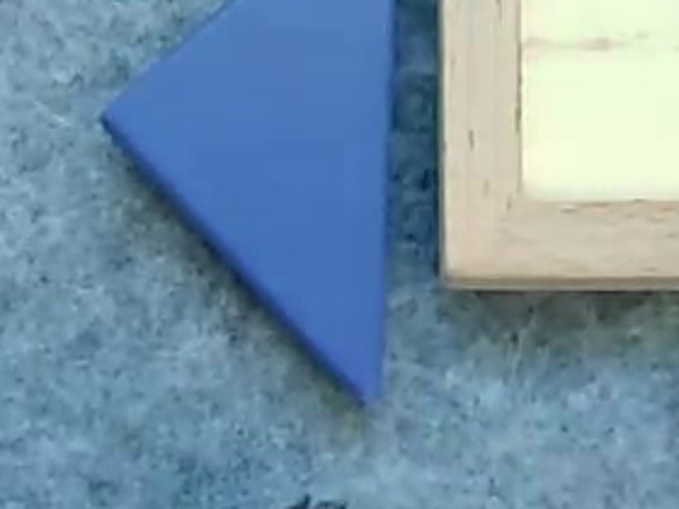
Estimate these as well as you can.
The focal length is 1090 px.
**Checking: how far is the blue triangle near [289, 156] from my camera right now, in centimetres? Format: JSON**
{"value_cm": 12.9}

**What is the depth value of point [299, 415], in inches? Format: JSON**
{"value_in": 5.2}

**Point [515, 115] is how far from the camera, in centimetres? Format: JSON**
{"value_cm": 13.2}

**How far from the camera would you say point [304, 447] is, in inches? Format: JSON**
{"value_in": 5.2}

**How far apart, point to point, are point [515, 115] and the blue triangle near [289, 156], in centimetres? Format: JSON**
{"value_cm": 2.7}

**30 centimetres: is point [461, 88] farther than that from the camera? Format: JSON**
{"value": false}

